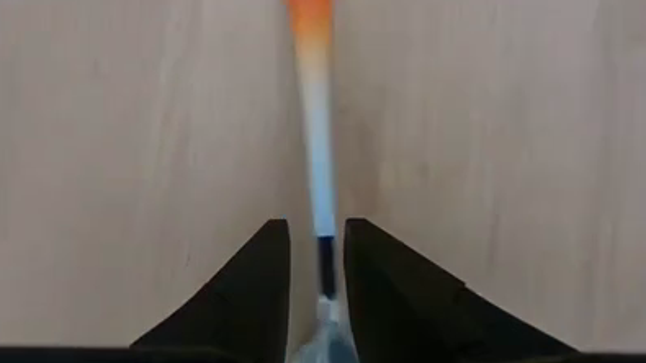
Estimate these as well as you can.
Question: Identify whether the end effector should move up or down in the wrist image to point at the orange fork at (311, 94).
Answer: up

Question: Determine the axial distance between the fingertips and the orange fork at (311, 94). Use cm. Number only.
Answer: 2.5

